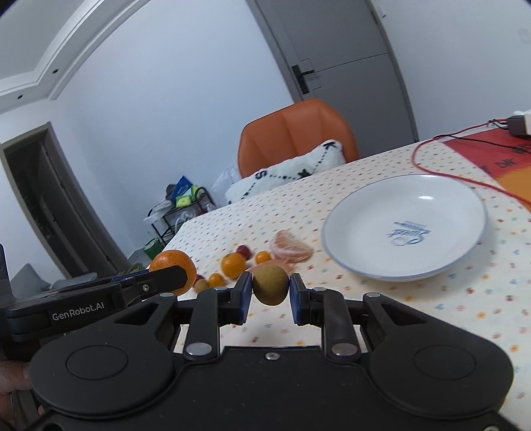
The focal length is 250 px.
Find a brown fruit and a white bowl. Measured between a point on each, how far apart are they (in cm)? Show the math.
Brown fruit: pixel (269, 280), depth ≈ 12.8 cm
White bowl: pixel (404, 228), depth ≈ 29.4 cm
Offset across the image ≈ 17.7 cm
Depth offset = 29.4 - 12.8 = 16.6 cm
Total distance = √(offset across the image² + depth offset²) = √(17.7² + 16.6²) = 24.3 cm
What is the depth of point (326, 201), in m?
0.458
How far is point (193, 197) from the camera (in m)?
2.057
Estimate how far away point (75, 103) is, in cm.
185.6
